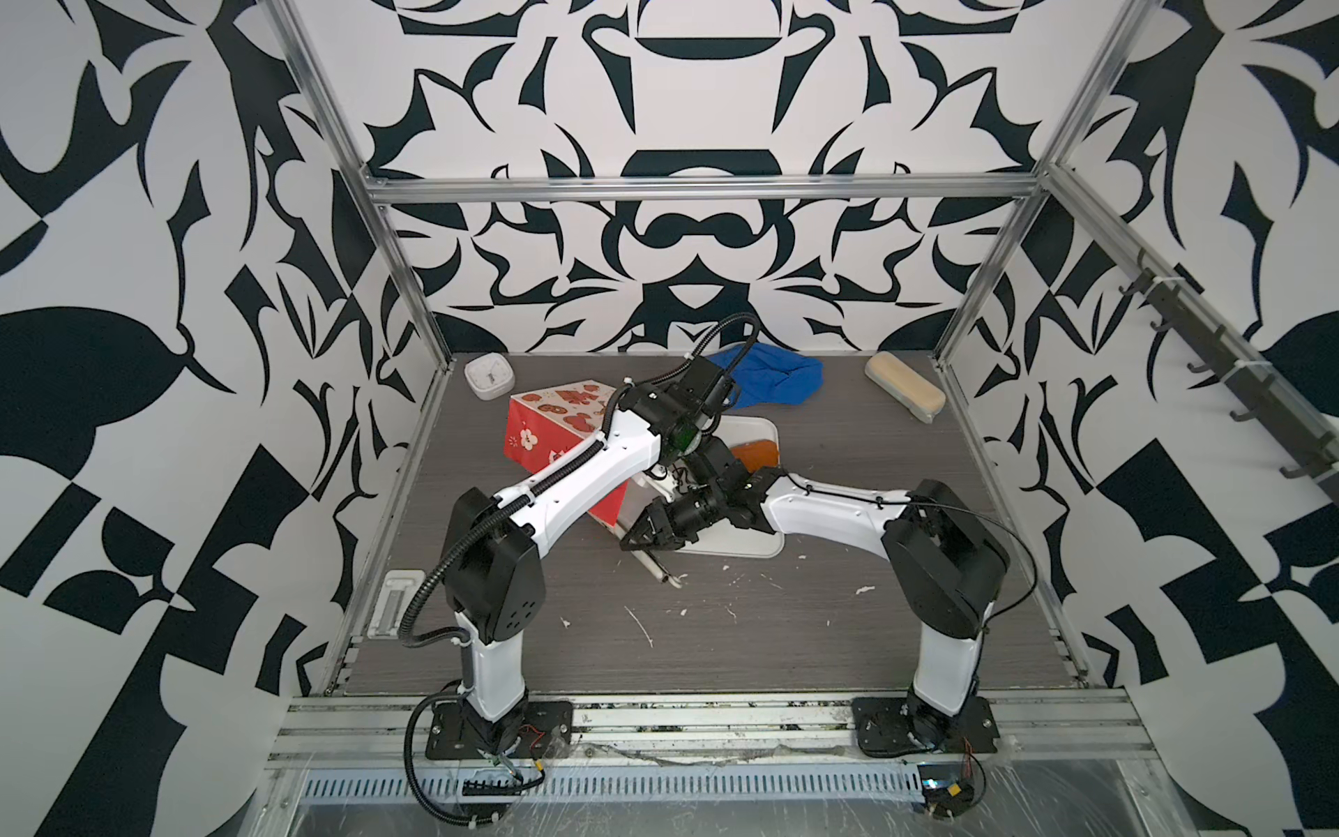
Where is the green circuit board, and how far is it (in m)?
(947, 790), 0.712 m
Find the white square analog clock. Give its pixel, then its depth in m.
(491, 376), 1.143 m
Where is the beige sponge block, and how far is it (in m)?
(925, 401), 1.114 m
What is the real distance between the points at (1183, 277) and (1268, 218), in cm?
10.4
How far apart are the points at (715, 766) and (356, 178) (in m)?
1.098
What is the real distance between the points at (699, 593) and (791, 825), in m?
0.322
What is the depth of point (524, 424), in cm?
88.4
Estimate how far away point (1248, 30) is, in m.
0.620
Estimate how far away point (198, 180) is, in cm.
62.7
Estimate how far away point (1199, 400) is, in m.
0.671
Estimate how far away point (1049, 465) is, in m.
0.938
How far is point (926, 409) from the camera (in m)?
1.104
